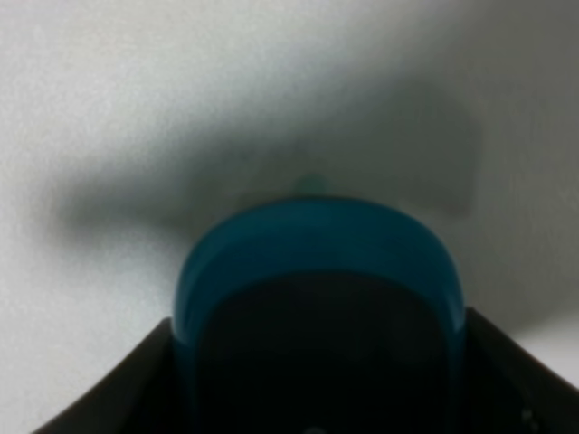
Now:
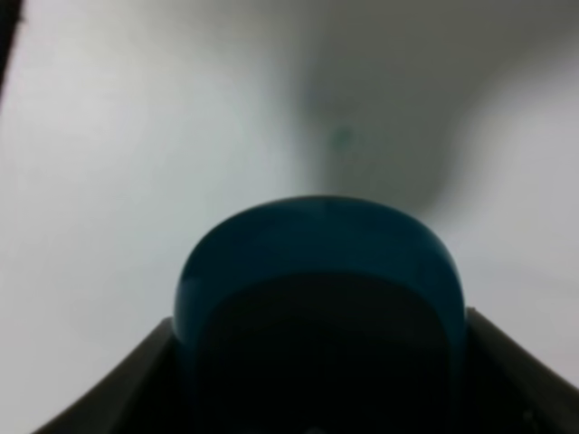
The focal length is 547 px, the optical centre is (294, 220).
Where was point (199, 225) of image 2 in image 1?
[108, 337]
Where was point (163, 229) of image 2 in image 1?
[55, 346]
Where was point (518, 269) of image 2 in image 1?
out of view
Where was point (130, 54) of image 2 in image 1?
out of view
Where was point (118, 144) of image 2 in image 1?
out of view
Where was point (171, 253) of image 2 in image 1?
[75, 381]
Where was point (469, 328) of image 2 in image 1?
on the gripper
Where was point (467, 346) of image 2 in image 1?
on the gripper
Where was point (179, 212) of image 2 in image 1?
[74, 318]
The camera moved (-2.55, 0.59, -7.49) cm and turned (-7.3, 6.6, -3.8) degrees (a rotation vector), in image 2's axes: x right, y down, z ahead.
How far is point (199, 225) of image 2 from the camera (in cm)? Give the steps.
In image 1: (108, 337)
Lens distortion: small
Without the rotation = (108, 337) rotated by (7.3, -6.6, 3.8) degrees = (33, 255)
Shift in x = 33 − 199 = -166 px
Pixels from centre = 33 − 294 = -261 px
Depth = (focal length × move right − pixels from centre × move ahead) / shift = (547 × (-2.55) − (-261) × (-7.49)) / (-166) = (-1394.85 − 1954.89) / (-166) = -3349.74 / (-166) = 20.2 cm
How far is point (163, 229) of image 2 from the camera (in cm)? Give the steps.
In image 1: (55, 346)
Lens distortion: small
Without the rotation = (55, 346) rotated by (7.3, -6.6, 3.8) degrees = (-25, 261)
Shift in x = -25 − 163 = -188 px
Pixels from centre = -25 − 294 = -319 px
Depth = (focal length × move right − pixels from centre × move ahead) / shift = (547 × (-2.55) − (-319) × (-7.49)) / (-188) = (-1394.85 − 2389.31) / (-188) = -3784.16 / (-188) = 20.1 cm
